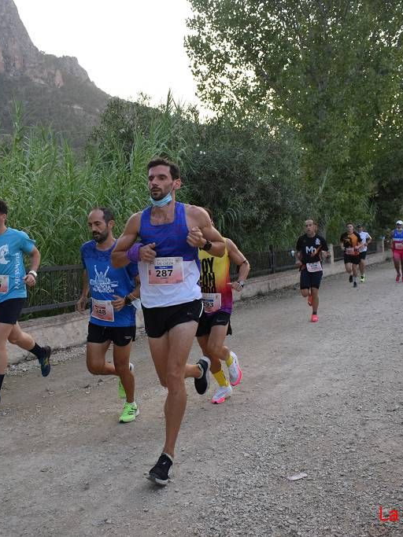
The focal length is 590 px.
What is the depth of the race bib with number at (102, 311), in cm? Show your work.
Edges: (91, 310), (114, 310)
Real span ≈ 20.6 cm
Span in pixels = 114 - 91 = 23 px
Distance from the camera = focal length × real span / span in pixels = 590 × 20.6 / 23 = 528.4 cm
